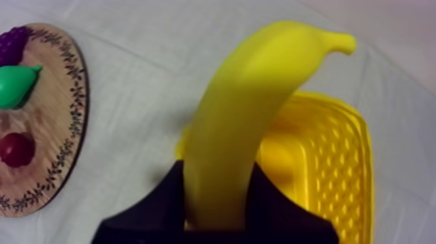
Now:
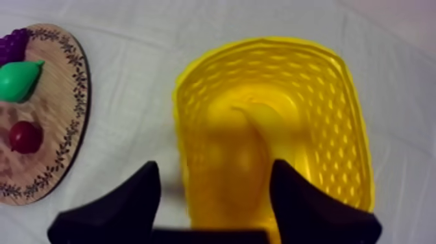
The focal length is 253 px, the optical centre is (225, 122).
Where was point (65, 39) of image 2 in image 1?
[67, 46]
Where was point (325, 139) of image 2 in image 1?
[330, 191]
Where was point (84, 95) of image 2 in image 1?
[81, 114]
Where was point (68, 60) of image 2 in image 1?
[67, 70]
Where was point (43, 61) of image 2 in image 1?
[40, 66]
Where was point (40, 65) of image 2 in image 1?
[37, 71]
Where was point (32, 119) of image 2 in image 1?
[24, 129]
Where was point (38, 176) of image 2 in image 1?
[28, 192]
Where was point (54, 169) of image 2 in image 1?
[45, 187]
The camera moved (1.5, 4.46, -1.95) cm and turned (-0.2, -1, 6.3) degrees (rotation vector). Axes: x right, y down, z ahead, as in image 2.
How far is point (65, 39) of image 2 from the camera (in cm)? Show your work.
Same point in image 1: (67, 46)
Lens distortion: too large to triangulate
Depth by eye ≈ 31.8 cm
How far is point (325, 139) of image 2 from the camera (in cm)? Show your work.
Same point in image 1: (330, 191)
Lens distortion: too large to triangulate
Depth by eye ≈ 28.2 cm
